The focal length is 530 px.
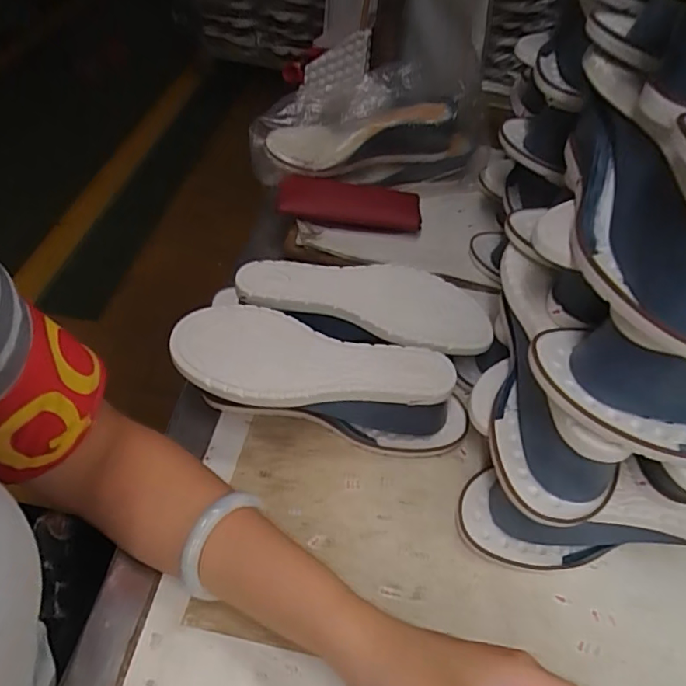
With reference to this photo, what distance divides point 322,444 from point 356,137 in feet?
1.208

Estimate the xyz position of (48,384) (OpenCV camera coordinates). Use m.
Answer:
(-0.169, 0.024, 0.303)

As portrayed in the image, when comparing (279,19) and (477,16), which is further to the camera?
(279,19)

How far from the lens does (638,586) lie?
395 millimetres

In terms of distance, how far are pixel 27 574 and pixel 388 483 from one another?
0.872ft

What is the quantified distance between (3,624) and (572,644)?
353mm

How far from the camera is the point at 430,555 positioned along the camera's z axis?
0.399 m

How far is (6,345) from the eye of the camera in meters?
0.264

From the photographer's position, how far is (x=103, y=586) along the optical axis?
0.385m

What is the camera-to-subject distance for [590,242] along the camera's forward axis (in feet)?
1.016

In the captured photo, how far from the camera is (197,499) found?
363 mm

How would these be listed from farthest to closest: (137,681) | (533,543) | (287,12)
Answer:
(287,12), (533,543), (137,681)

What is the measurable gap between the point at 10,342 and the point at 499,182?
531mm

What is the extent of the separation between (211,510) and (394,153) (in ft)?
1.557

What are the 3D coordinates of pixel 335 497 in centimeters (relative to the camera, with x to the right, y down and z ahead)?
(-0.6, 12.4, 42.2)

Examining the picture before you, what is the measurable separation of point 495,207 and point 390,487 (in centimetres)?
40.3

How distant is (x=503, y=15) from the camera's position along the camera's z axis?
1.999 metres

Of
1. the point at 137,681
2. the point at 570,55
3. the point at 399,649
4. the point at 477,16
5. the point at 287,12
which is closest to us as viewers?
the point at 399,649

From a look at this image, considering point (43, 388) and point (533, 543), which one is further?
point (533, 543)

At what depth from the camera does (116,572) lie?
39.0 centimetres

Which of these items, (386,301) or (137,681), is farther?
(386,301)

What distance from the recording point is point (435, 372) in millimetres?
428

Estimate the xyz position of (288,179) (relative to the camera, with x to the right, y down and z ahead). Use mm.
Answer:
(-65, -196, 644)
